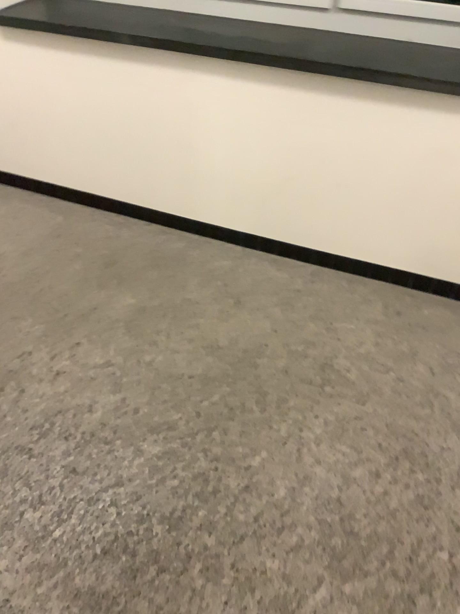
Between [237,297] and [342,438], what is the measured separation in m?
0.89

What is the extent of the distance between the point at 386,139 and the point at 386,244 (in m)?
0.52

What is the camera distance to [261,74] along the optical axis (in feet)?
6.90

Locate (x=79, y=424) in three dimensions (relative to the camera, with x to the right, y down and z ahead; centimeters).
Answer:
(-58, 48, 197)

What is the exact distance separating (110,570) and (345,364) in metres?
1.21

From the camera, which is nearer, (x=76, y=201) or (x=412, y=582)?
(x=412, y=582)

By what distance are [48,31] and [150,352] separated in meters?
1.65

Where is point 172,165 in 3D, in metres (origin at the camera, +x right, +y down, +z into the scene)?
(-0.29, -0.69, 2.61)

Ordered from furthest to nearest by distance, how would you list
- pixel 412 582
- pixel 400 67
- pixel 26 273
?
pixel 26 273, pixel 400 67, pixel 412 582

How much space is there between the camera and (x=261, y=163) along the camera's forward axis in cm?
241

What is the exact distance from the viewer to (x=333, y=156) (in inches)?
88.6

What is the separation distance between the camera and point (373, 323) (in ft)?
7.86

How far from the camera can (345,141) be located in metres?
2.19

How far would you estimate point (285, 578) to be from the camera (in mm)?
1564

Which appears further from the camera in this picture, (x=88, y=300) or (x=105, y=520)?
(x=88, y=300)

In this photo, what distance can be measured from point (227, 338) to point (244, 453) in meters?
0.59

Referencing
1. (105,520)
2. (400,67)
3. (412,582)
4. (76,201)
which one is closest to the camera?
(412,582)

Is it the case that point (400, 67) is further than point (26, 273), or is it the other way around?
point (26, 273)

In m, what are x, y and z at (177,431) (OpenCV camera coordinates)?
(-0.20, 0.50, 1.95)

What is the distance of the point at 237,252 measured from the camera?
110 inches

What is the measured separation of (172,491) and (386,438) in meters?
0.82

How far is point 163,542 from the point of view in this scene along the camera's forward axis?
5.40 feet

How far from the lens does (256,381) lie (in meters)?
2.14
